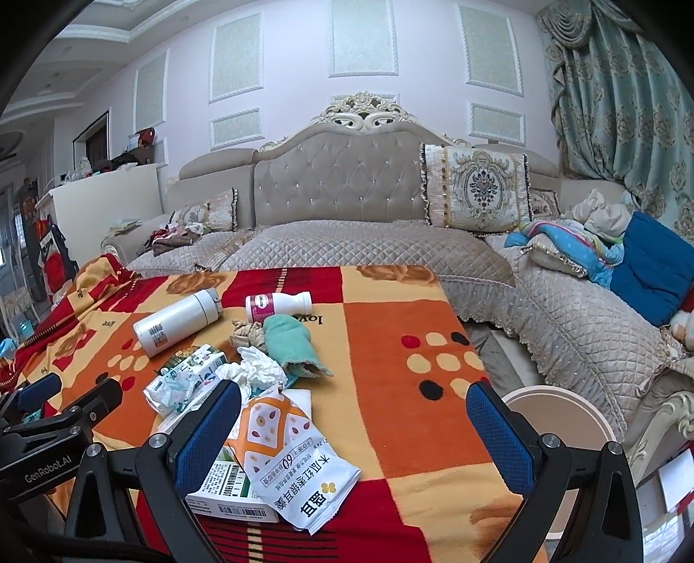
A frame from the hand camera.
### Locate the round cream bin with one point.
(560, 407)

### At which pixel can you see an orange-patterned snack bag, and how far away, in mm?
(282, 455), 177 mm

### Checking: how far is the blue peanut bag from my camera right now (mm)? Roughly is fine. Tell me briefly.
I can't see the blue peanut bag here.

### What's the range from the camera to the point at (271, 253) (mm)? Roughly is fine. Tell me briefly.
Depth: 1178 mm.

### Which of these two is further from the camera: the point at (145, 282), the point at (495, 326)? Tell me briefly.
The point at (495, 326) is further.

